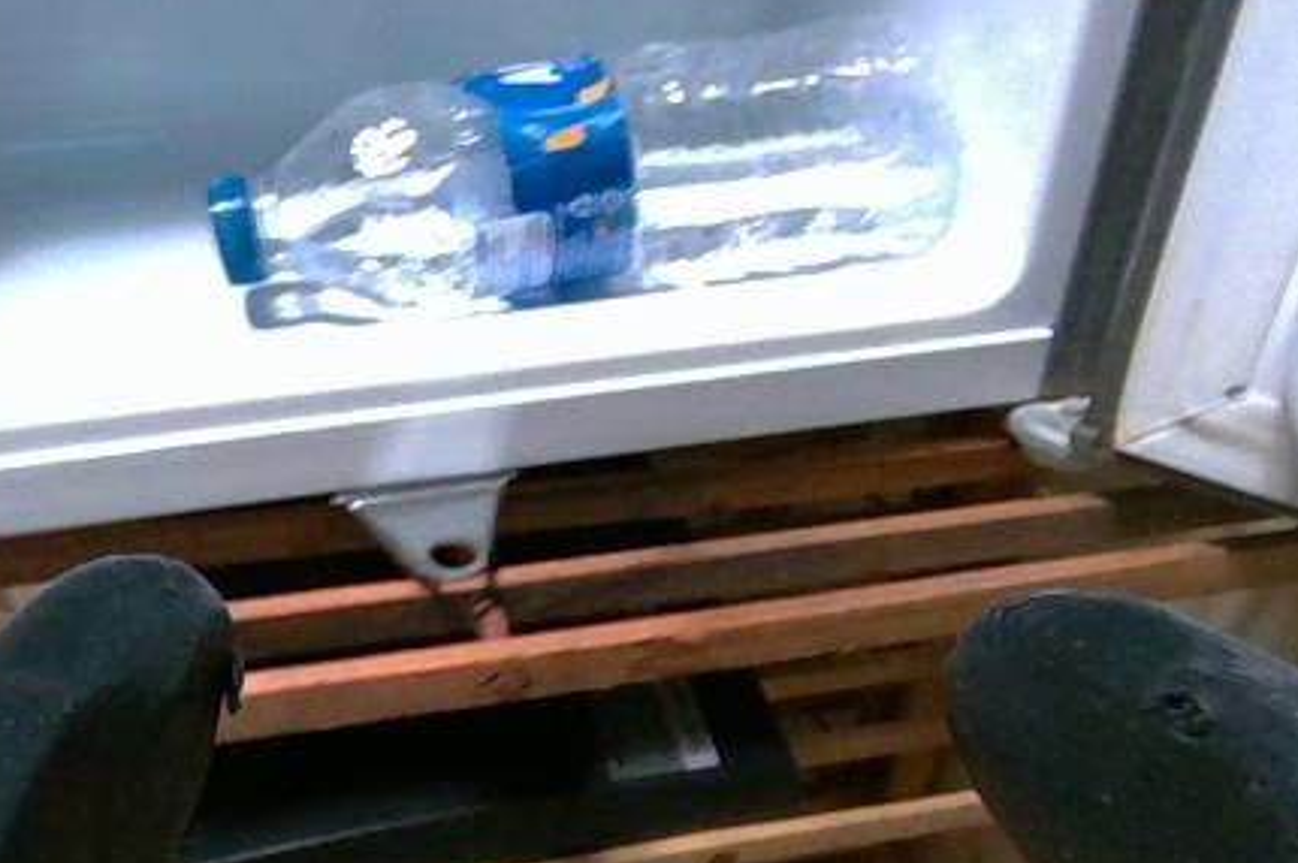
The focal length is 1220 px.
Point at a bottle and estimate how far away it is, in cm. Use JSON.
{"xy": [674, 164], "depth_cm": 36.5}
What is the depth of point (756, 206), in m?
0.35
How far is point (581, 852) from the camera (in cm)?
44.1
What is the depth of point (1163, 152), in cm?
26.9
